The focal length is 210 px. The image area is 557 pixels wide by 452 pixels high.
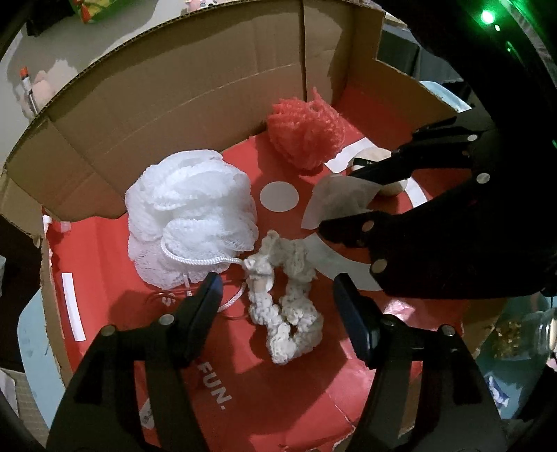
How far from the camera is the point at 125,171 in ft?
0.492

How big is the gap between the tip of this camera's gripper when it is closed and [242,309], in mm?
33

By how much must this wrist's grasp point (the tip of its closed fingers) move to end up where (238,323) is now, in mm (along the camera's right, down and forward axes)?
(-25, 33, 1)

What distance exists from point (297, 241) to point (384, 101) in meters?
0.183

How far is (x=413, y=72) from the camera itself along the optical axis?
1.474 ft

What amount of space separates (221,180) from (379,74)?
0.196 metres

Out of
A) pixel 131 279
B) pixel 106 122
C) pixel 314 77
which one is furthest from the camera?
pixel 314 77

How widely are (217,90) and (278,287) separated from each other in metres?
0.158

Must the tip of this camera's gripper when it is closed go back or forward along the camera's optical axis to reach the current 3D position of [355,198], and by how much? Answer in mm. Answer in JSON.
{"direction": "forward", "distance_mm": 19}

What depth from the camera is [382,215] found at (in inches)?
3.95

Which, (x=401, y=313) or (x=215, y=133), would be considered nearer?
(x=401, y=313)

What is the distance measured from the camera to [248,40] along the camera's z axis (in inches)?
4.76

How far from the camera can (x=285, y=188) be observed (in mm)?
179

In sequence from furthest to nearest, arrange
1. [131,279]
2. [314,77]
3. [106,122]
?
[314,77] > [131,279] > [106,122]

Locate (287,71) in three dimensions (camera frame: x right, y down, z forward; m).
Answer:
(0.010, -0.138, 0.162)

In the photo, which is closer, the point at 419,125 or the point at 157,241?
the point at 157,241

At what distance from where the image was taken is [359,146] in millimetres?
200

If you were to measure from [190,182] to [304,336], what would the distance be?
102 mm

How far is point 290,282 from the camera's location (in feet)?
0.392

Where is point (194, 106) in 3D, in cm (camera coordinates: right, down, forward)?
(-6.6, -9.3, 14.6)

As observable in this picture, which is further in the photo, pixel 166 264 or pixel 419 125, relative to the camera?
pixel 419 125

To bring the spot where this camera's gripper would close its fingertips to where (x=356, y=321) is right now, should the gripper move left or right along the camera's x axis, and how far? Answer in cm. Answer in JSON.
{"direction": "right", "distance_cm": 3.4}

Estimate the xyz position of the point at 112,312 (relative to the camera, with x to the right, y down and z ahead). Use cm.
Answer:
(-12.6, 7.0, 11.8)

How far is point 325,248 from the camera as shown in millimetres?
151

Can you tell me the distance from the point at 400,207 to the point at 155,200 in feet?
0.604

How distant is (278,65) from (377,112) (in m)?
0.119

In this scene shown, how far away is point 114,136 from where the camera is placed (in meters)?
0.121
